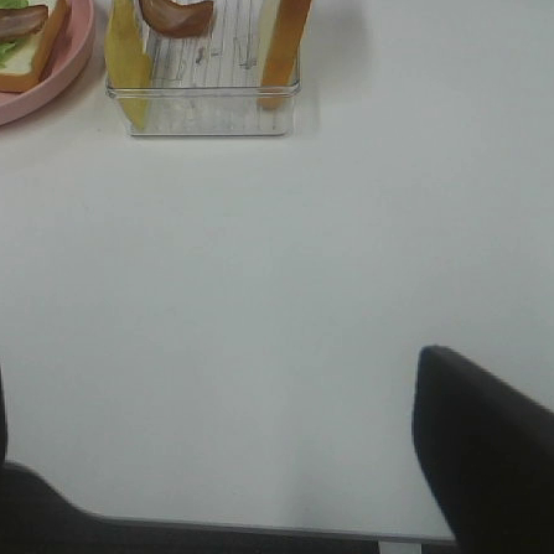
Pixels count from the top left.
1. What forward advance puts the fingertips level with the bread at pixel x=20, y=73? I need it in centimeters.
~38.1 centimeters
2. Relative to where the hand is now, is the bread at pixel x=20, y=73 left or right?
Left
